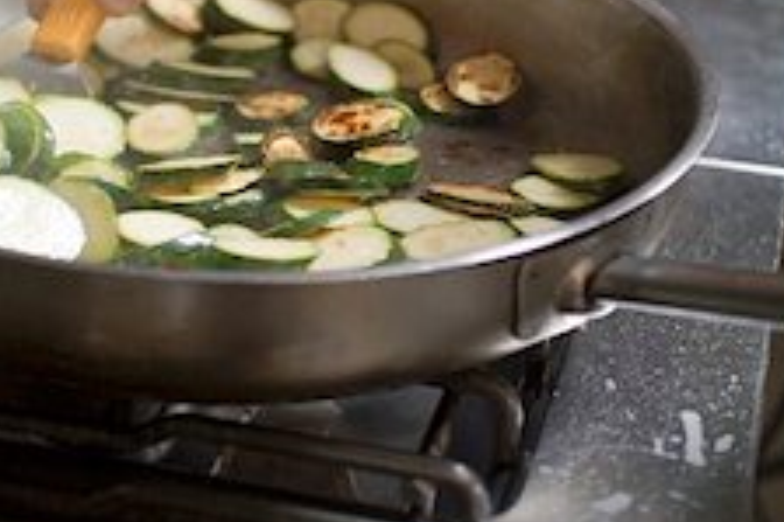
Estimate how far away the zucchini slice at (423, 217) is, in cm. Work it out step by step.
Opposite edges: (374, 219), (459, 214)
True size ≈ 4.6 cm
Size in pixels = √((459 - 374)² + (219 - 214)²) = 85 px
Focal length ≈ 2010 px
Depth = focal length · true size / size in pixels = 2010 · 4.6 / 85 = 108.8 cm
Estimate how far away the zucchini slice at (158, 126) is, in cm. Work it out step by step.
Opposite edges: (125, 130), (200, 130)
True size ≈ 4.6 cm
Size in pixels = 200 - 125 = 75 px
Depth = focal length · true size / size in pixels = 2010 · 4.6 / 75 = 123.3 cm
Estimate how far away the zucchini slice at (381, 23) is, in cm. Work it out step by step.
Opposite edges: (343, 25), (427, 29)
True size ≈ 5.6 cm
Size in pixels = √((427 - 343)² + (29 - 25)²) = 84 px
Depth = focal length · true size / size in pixels = 2010 · 5.6 / 84 = 134.0 cm
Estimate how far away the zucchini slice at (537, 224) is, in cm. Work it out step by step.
Opposite edges: (513, 228), (562, 220)
True size ≈ 2.7 cm
Size in pixels = √((562 - 513)² + (228 - 220)²) = 50 px
Depth = focal length · true size / size in pixels = 2010 · 2.7 / 50 = 108.5 cm
